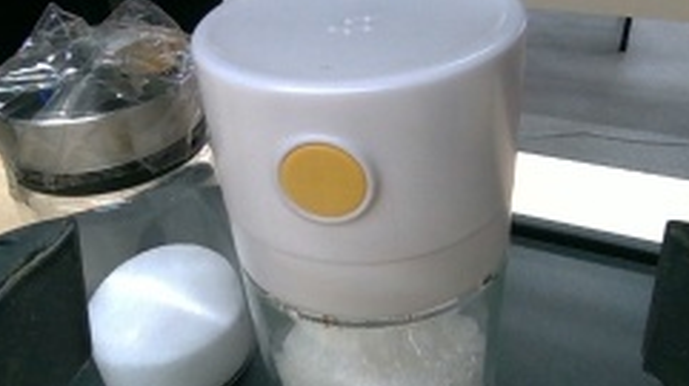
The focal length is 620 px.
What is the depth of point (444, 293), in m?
0.12
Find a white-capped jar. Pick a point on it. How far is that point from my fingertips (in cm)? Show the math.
Where the fingertips would meet: pixel (357, 248), depth ≈ 11.2 cm
White-capped jar: pixel (361, 244), depth ≈ 10.5 cm
Ahead = object depth − fingertip depth = 10.5 − 11.2 = -0.7 cm
Right of the fingertips ≈ 0.0 cm
Down from the fingertips ≈ -0.1 cm
Total distance = √(ahead² + right² + down²) = √((-0.7)² + 0.0² + (-0.1)²) = 0.7 cm
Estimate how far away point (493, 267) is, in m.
0.12
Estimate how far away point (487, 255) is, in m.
0.12
